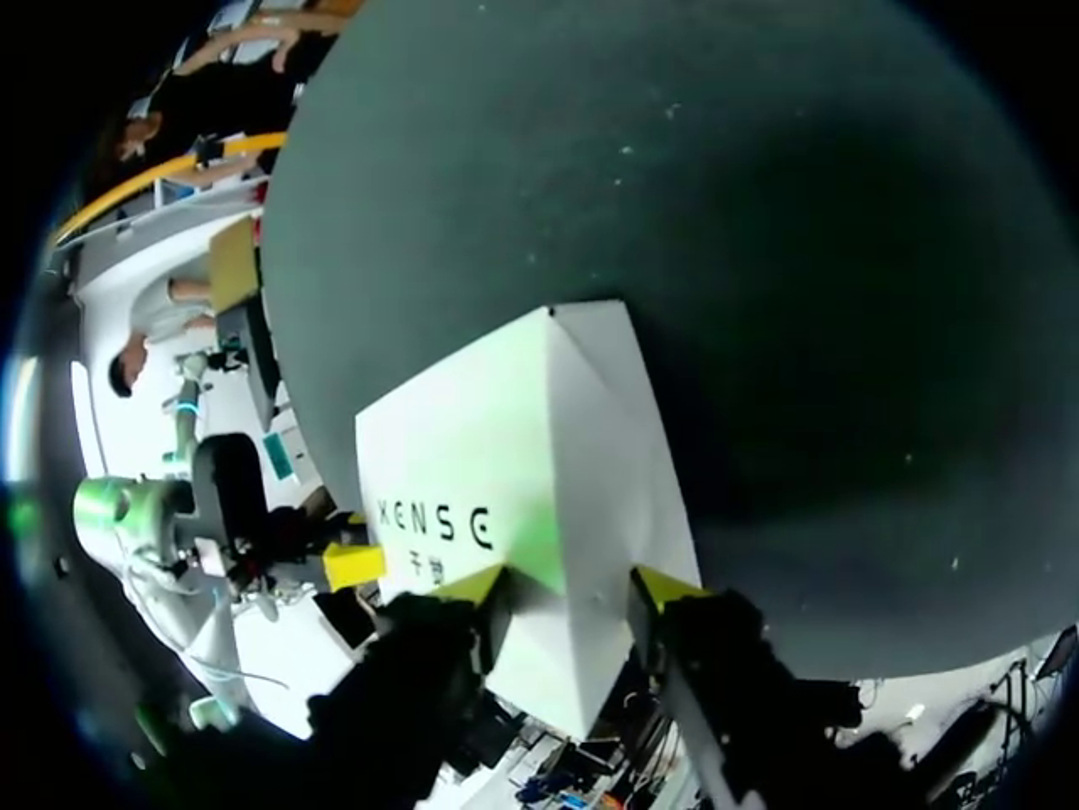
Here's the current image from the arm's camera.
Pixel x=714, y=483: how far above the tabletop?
Approx. 0 millimetres
